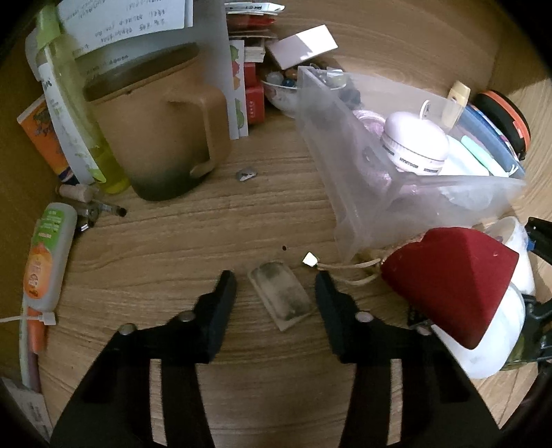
depth from camera for the spot at pixel (125, 137)
Use cm. Just the number.
=> 10.3
In this image, is the spot at pixel (214, 159) over 9 centimeters away from the camera? True or false?
=> True.
So how far is the spot at pixel (434, 151) from the spot at pixel (125, 137) (cm)? Just the number.
=> 21.5
